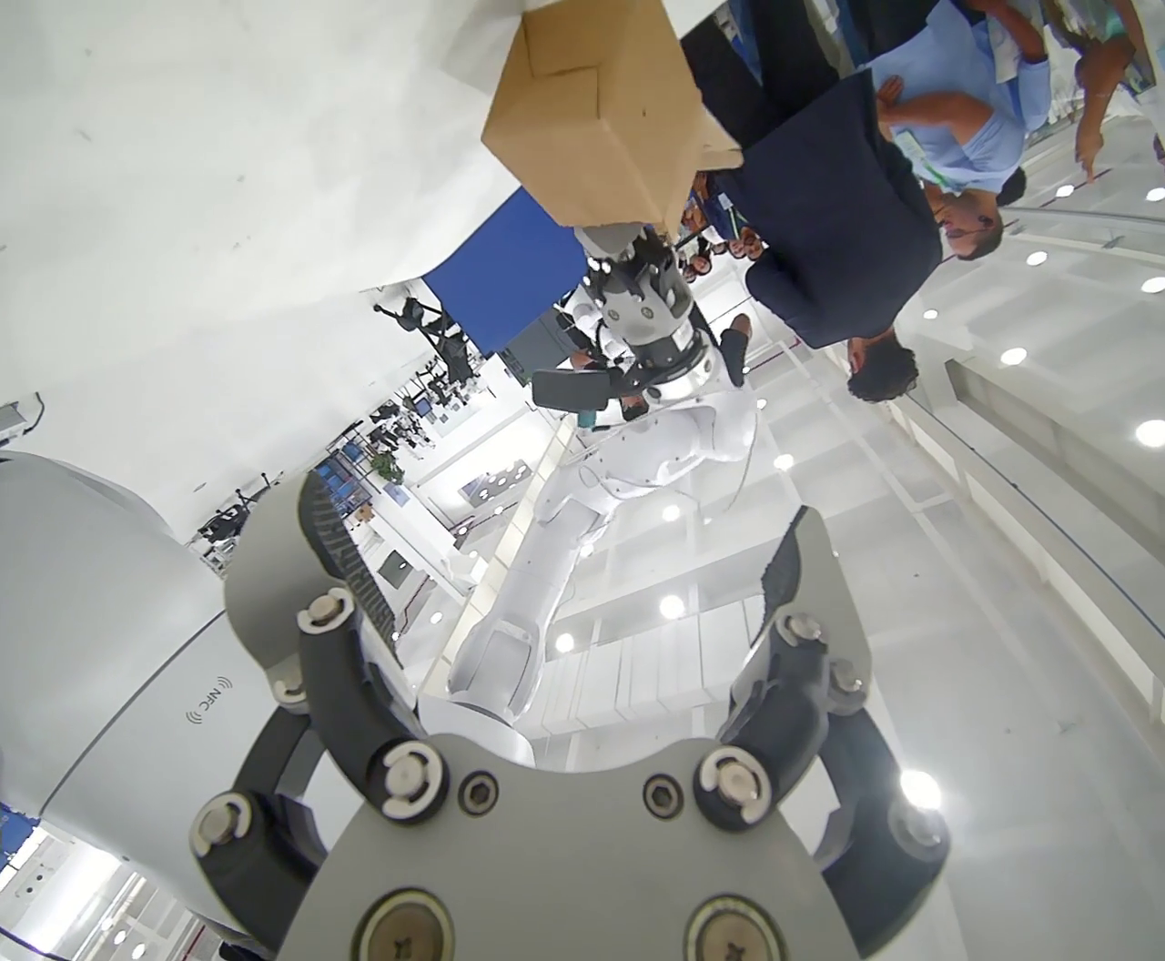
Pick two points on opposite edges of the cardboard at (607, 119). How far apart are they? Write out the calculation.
Actual size: about 11.8 cm
Endpoints: (511, 170), (690, 76)
Size in the image = sqrt((690 - 511)^2 + (170 - 76)^2) = 202 px
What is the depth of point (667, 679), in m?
5.538
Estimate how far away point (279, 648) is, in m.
0.081
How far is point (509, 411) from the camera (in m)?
8.271
